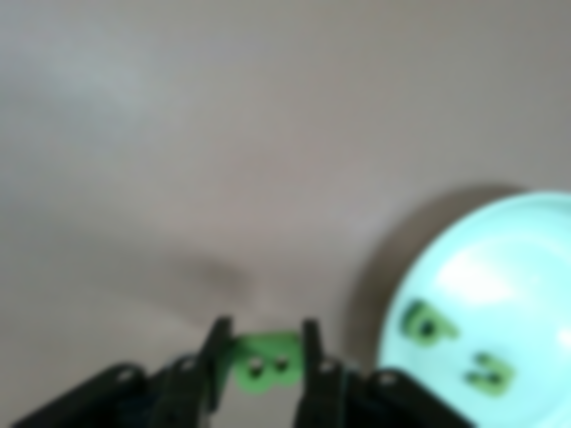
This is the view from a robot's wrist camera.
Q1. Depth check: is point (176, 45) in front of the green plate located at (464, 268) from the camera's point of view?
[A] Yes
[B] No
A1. [A]

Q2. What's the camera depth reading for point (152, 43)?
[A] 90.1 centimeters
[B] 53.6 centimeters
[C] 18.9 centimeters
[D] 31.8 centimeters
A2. [C]

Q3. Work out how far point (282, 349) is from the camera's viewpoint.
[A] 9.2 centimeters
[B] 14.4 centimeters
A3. [B]

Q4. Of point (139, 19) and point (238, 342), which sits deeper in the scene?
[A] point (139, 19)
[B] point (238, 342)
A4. [A]

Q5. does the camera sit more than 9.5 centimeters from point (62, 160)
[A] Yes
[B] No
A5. [A]

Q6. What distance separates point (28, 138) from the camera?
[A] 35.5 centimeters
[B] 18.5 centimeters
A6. [B]

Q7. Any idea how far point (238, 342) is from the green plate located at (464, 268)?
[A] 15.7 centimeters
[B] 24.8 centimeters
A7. [A]

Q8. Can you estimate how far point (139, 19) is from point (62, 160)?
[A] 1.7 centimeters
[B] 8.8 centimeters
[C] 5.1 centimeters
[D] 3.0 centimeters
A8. [B]

